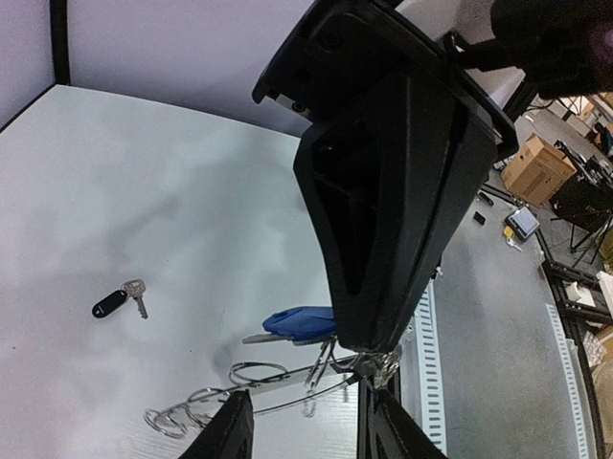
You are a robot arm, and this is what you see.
Going straight, would the gripper go more than 0.8 inches wide of the blue-headed key?
Answer:
no
To get to the black key @ 118,296 in this view, which way must the blue-headed key @ 305,324 slide, left or right?
Answer:
left
To end up at the black key @ 118,296, does the blue-headed key @ 305,324 have to move farther from the camera or closer to it?
Answer:
farther
